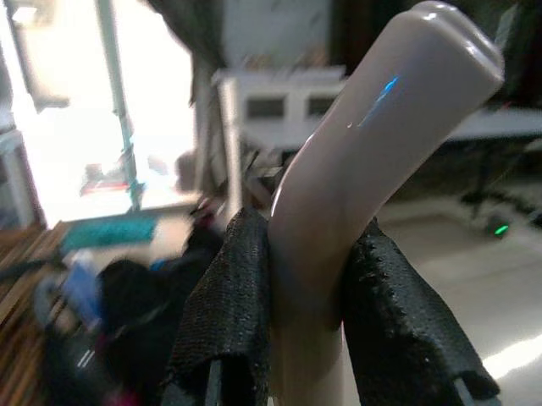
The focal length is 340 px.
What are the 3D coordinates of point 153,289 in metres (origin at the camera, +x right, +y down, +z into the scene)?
(-0.301, 0.234, 0.869)

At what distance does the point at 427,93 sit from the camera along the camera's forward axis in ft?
0.214

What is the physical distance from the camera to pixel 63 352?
2.510 feet

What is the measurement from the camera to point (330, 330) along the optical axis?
0.084 meters

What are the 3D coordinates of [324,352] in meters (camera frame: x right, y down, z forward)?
(0.014, 0.040, 0.087)

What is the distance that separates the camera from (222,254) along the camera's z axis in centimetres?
7.2

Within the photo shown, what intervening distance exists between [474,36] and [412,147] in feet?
0.076

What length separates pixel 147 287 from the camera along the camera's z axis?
869 mm

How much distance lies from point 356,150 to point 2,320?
868 millimetres

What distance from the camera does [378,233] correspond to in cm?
8.0

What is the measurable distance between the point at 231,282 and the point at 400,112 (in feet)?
0.151

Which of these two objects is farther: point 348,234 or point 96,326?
point 96,326

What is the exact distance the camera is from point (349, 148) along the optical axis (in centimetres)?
6.9

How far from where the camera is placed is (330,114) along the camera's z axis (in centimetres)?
7.5

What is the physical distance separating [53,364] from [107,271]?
0.236 meters

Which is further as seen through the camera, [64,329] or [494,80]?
[64,329]

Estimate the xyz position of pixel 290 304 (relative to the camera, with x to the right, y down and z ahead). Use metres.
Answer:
(0.005, 0.025, 0.080)

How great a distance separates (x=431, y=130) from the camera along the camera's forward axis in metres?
0.067

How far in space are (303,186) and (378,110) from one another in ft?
0.071

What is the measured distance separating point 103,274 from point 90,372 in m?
0.236
